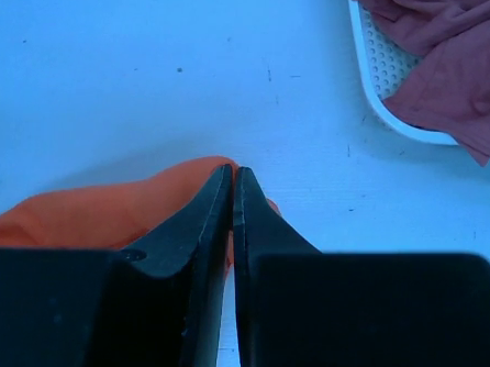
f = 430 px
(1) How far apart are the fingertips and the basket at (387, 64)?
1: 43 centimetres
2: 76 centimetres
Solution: 1
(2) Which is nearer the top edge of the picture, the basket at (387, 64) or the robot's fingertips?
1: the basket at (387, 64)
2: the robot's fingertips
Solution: 1
